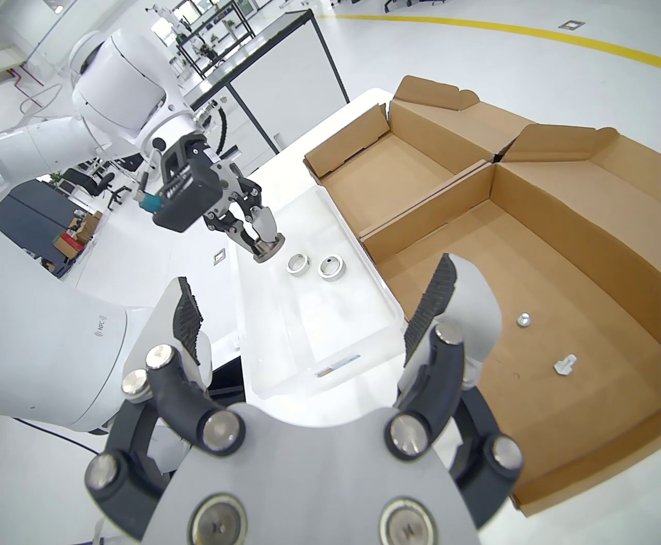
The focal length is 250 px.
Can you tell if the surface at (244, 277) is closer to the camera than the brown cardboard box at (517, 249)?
No
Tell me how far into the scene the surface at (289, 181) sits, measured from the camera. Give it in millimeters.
Approx. 679 mm
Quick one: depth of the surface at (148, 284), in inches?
Approx. 90.6 in
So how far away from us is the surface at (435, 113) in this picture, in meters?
Approx. 0.491 m
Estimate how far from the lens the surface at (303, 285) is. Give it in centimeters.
Approx. 46.3 cm
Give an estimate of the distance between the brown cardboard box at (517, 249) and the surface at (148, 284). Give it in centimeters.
Approx. 272.0 cm
